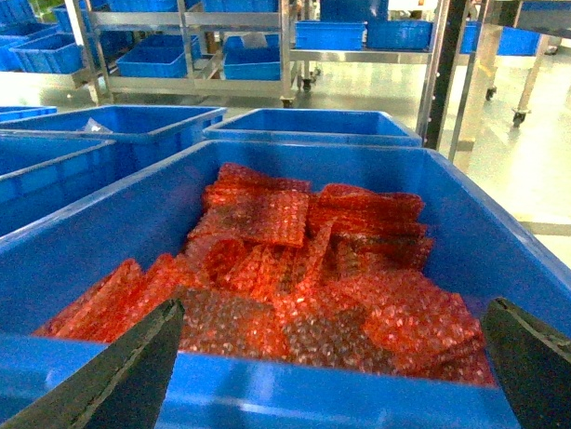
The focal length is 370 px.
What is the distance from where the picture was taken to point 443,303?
0.919 ft

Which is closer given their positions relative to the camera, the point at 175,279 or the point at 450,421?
the point at 450,421

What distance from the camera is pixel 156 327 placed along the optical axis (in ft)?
0.278

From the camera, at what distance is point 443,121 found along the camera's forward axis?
807mm

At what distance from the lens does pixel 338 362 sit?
238 millimetres

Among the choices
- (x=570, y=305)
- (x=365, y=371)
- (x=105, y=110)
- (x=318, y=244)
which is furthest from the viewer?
(x=105, y=110)

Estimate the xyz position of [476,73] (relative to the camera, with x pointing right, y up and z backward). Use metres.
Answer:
(0.377, 0.279, -0.730)

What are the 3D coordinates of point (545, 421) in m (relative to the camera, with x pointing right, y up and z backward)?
(0.056, -0.044, -0.077)

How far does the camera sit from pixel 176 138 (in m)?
0.737

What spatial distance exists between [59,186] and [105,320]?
0.296m

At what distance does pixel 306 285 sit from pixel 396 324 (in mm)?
88

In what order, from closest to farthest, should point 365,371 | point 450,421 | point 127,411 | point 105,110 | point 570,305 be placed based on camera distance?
point 127,411 → point 450,421 → point 570,305 → point 365,371 → point 105,110

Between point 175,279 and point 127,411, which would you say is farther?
point 175,279

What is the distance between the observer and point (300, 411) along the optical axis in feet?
0.398

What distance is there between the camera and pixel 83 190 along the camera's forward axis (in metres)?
0.528

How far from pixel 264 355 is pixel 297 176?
0.363m

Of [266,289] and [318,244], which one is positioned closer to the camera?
[266,289]

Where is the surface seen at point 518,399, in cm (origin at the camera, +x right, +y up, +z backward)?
(5.4, -4.3, -8.4)

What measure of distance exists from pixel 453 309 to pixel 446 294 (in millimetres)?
18

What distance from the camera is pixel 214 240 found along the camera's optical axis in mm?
384

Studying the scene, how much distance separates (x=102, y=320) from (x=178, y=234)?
0.205 m

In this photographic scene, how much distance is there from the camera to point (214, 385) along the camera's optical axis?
0.129 m

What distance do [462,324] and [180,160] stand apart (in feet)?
1.173
